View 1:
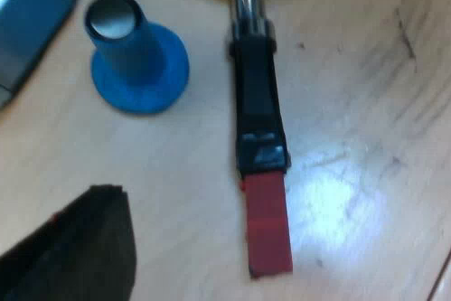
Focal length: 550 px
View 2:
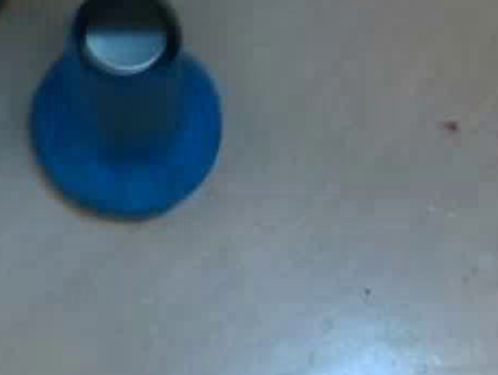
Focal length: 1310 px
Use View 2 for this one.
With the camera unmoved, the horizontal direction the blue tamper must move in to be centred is right.
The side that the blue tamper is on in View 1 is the left.
